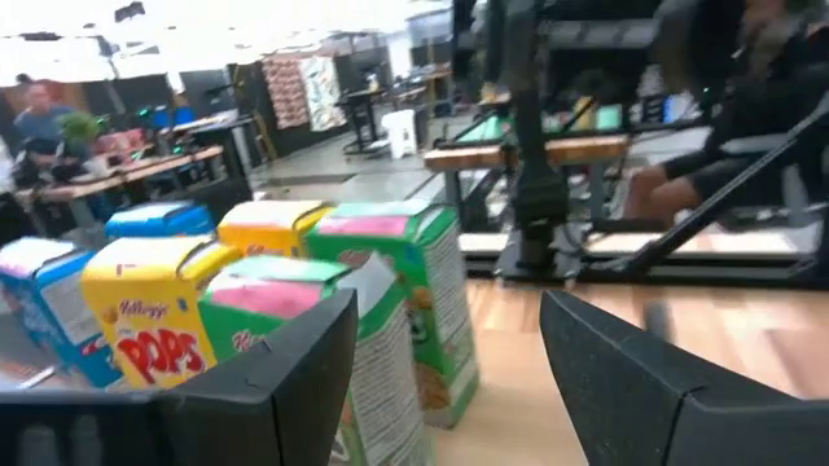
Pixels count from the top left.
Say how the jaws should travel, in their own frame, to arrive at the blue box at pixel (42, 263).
It's 0.226 meters left, 0.040 meters down and 0.121 meters forward in the gripper's frame.
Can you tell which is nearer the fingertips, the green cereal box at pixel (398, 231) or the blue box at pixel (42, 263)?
It's the green cereal box that's closer.
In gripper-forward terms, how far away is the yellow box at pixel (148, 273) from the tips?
0.084 meters more.
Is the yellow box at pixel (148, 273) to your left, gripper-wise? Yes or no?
Yes.
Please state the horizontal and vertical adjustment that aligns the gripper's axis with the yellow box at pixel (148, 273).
Go 0.139 meters left and 0.029 meters down.
